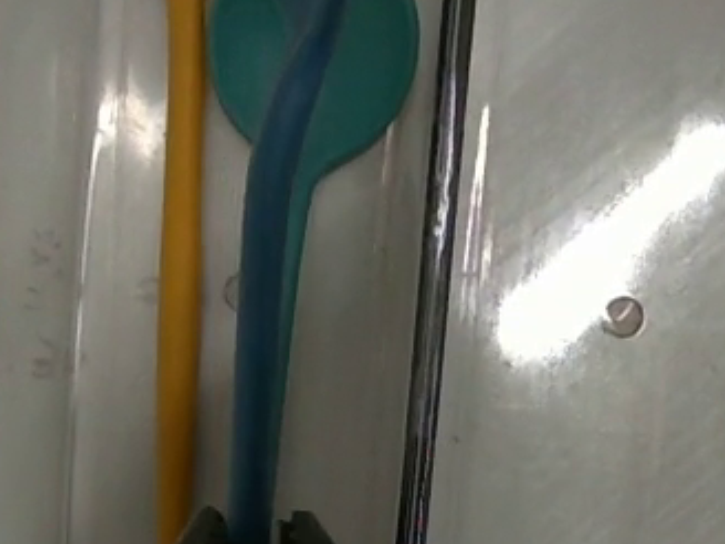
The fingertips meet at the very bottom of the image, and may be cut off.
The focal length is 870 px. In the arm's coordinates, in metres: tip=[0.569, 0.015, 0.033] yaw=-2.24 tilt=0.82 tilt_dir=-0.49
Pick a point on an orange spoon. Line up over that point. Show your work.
Orange spoon: at (177, 189)
Spot straight below the gripper: (253, 529)
Error right in the image ≈ -0.021 m
Error up in the image ≈ 0.064 m
Image right, in the arm's axes = (cos(yaw), sin(yaw)) = (cos(-2.24), sin(-2.24)) = (-0.620, -0.784)
Image up, in the arm's axes = (-sin(yaw), cos(yaw)) = (0.784, -0.620)
Move = error right · image right + error up · image up = -0.021 · (-0.620, -0.784) + 0.064 · (0.784, -0.620) = (0.063, -0.023) m
New position = tip + move = (0.569, 0.015) + (0.063, -0.023) = (0.632, -0.008) m
Distance to move = √(0.063² + (-0.023)²) = 0.067 m
Already lined up (within 0.02 m)? 0.067 ≥ 0.02, so no
